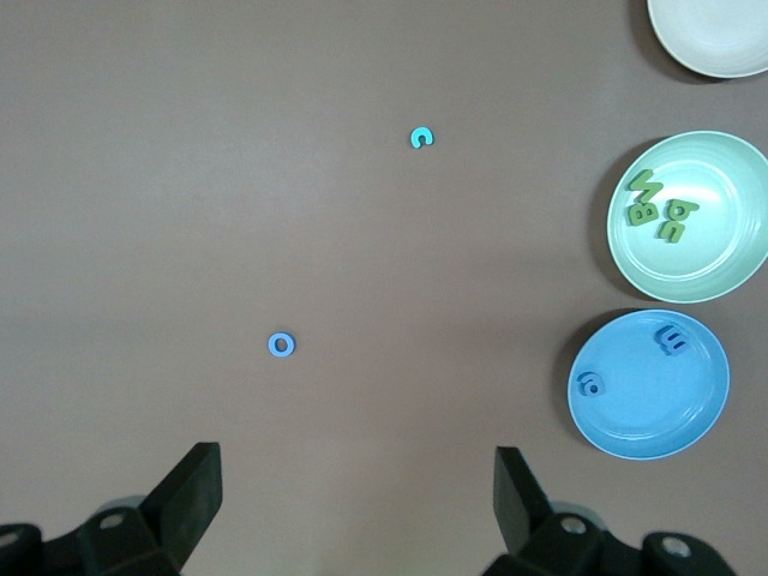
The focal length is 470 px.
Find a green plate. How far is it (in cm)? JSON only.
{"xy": [689, 204], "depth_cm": 54.7}
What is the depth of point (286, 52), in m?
0.539
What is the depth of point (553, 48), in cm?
53.0
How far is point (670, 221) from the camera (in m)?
0.551
